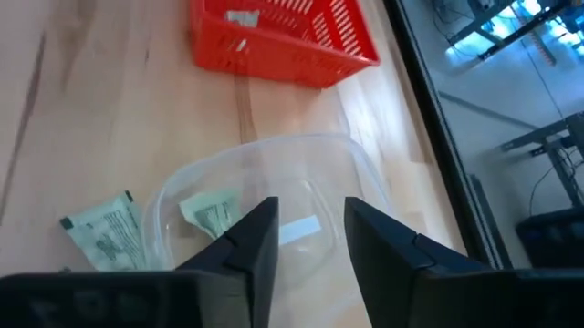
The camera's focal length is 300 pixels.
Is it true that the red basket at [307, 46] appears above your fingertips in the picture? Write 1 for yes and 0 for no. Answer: 1
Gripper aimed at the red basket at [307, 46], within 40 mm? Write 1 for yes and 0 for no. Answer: 0
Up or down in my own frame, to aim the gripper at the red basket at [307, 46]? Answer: Up
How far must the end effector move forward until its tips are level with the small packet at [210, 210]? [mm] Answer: Approx. 55 mm
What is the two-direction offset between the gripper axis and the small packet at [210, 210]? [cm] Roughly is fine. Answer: 6 cm to the left, then 3 cm down
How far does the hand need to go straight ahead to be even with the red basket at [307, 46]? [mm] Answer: Approx. 127 mm
